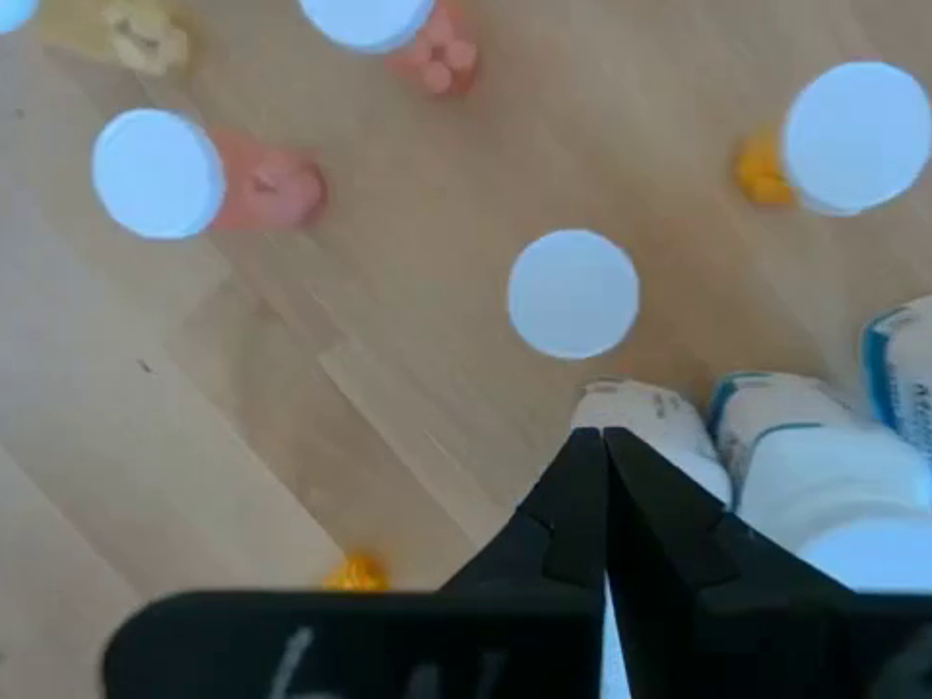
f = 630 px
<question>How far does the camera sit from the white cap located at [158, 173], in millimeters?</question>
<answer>Approximately 130mm</answer>
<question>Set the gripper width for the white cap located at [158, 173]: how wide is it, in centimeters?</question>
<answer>Approximately 2.8cm</answer>
